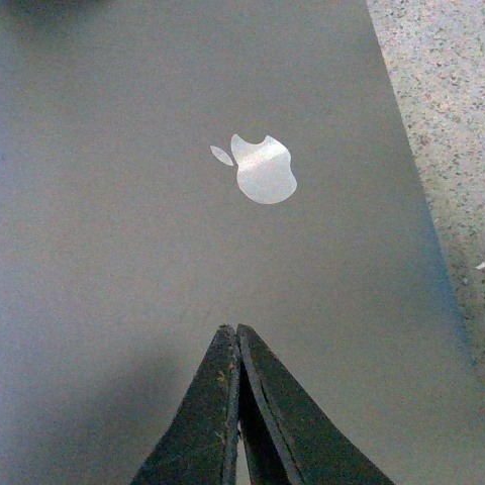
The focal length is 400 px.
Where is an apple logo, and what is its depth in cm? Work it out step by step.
Pixel: (264, 170)
Endpoints: (237, 135), (286, 198)
Size in pixels = sqrt((286 - 237)^2 + (198 - 135)^2) = 80 px
Actual size: about 4.1 cm
Distance = focal length * actual size / size in pixels = 400 * 4.1 / 80 = 20.5 cm
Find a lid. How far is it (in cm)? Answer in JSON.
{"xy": [121, 254], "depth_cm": 16.9}
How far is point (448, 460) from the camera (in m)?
0.172
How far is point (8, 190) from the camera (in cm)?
17.5
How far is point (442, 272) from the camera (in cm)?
19.9
